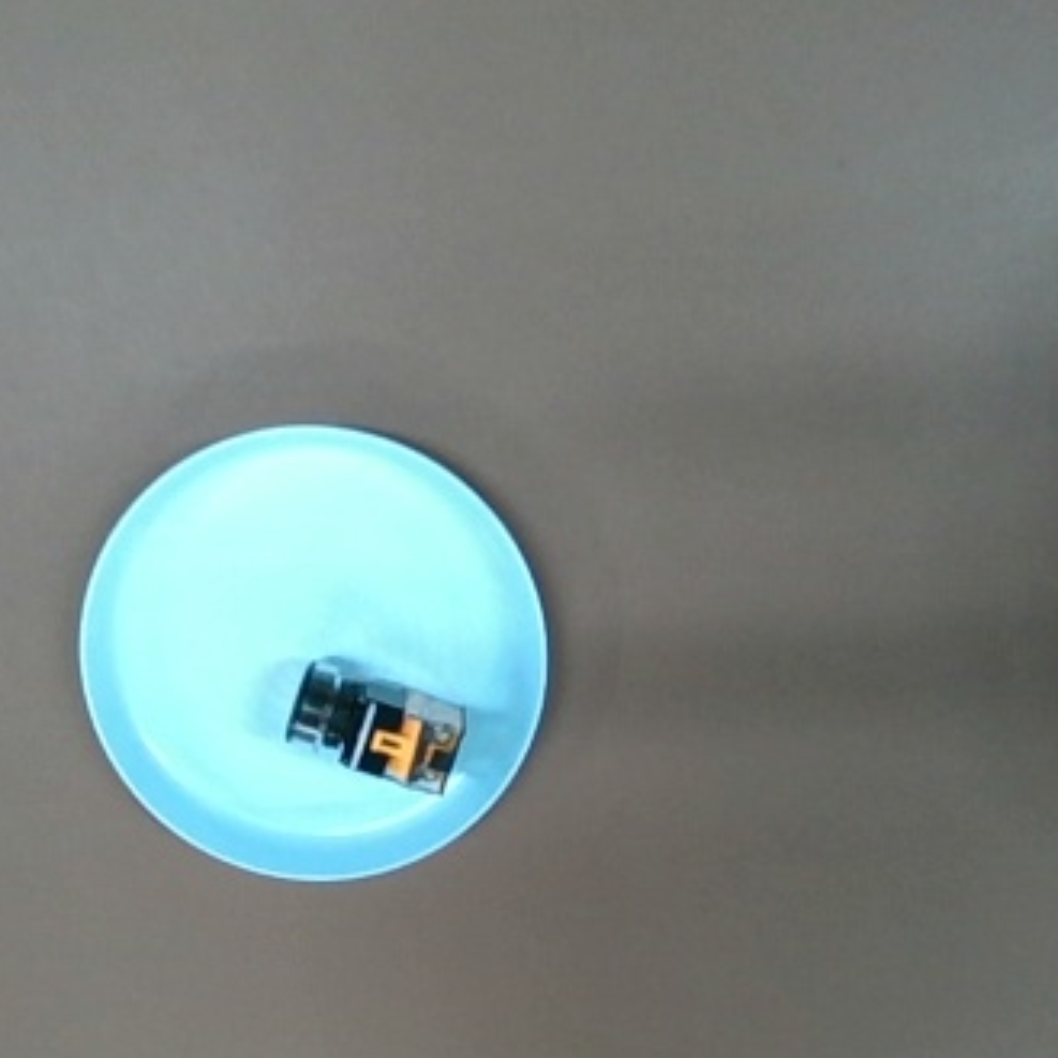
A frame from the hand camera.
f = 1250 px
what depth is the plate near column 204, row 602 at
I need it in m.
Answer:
~0.501 m
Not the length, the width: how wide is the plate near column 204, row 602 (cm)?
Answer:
~18.6 cm
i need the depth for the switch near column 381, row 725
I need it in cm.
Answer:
~47.5 cm
